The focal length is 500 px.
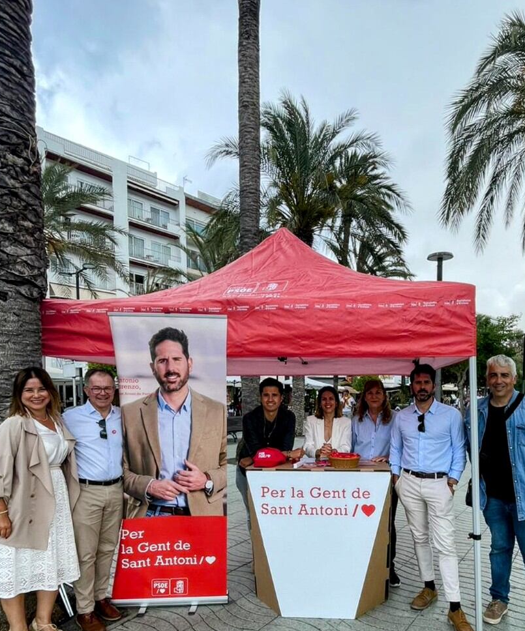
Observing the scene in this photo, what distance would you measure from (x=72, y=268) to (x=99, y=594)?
1282 inches

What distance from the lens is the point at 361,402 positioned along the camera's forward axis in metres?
4.75

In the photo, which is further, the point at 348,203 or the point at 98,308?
the point at 348,203

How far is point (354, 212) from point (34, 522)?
13492 millimetres

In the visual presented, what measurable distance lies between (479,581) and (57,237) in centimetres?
1813

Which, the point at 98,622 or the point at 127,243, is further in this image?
the point at 127,243

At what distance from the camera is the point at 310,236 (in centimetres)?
1418

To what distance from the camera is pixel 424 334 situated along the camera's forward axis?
3.63m

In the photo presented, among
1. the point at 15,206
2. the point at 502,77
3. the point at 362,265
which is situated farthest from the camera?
the point at 362,265

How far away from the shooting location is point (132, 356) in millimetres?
3990

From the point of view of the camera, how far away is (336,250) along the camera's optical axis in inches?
680

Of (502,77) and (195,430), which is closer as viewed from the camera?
(195,430)

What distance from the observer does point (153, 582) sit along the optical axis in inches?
157

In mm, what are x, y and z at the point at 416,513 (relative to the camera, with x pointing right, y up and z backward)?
(1193, -1532, -3844)

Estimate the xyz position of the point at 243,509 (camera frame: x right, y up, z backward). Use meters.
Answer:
(-0.28, -2.89, -7.48)

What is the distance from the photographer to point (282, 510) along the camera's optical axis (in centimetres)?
382

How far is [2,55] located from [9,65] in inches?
2.9

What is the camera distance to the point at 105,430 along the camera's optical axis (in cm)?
381

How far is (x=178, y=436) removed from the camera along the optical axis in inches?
158

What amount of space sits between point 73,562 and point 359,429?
2.61 metres

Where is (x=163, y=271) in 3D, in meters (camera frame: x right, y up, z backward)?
(-6.11, 2.72, -31.07)

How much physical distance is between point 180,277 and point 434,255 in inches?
1049

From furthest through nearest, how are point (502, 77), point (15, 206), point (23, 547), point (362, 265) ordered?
1. point (362, 265)
2. point (502, 77)
3. point (15, 206)
4. point (23, 547)
